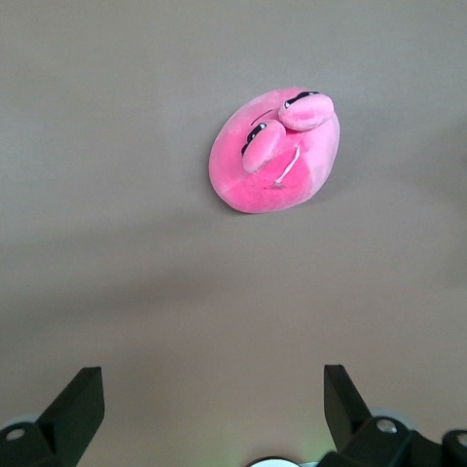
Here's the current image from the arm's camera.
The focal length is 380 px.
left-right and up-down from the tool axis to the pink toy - Right: 53 millimetres / up: 124 millimetres
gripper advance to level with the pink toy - 273 millimetres
